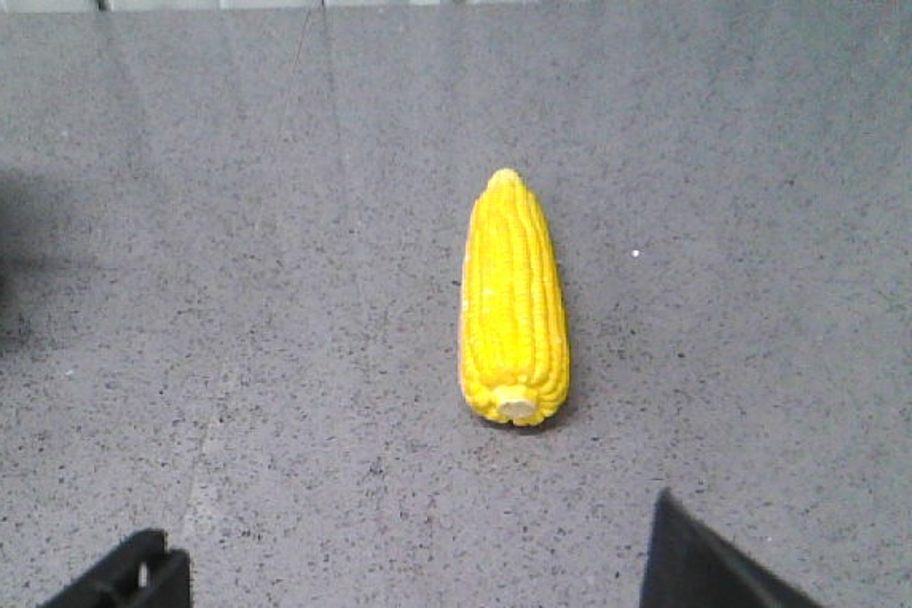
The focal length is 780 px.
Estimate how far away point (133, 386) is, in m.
0.402
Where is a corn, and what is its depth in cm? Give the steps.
Position in the image: (514, 335)
Edges: (461, 297), (560, 297)
Size in pixels = 560 - 461 = 99 px
True size: about 4.8 cm
Depth = focal length * true size / size in pixels = 780 * 4.8 / 99 = 37.8 cm
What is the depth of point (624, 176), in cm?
50.7
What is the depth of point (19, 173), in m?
0.532
